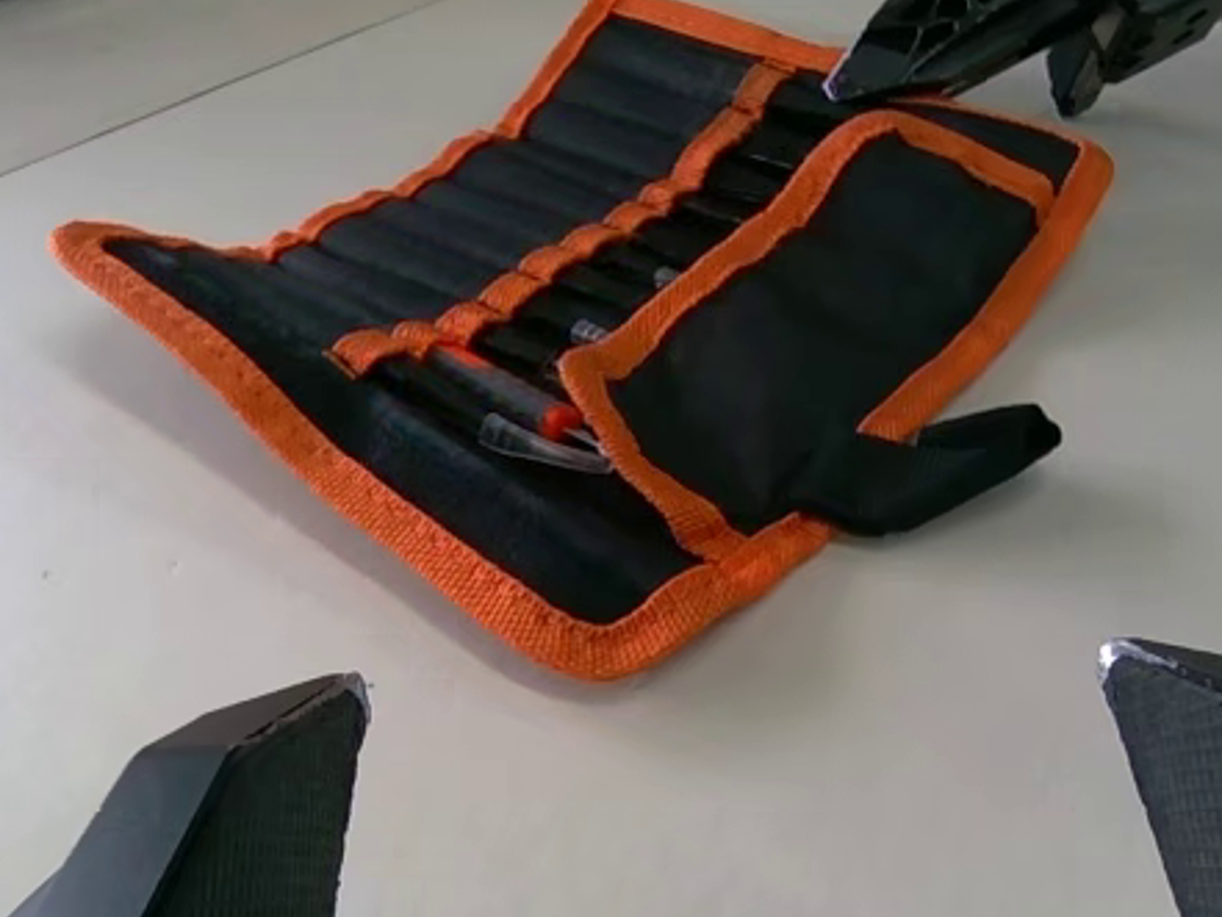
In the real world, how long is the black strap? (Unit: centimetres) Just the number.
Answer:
5.1
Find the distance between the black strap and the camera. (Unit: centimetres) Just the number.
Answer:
20.0
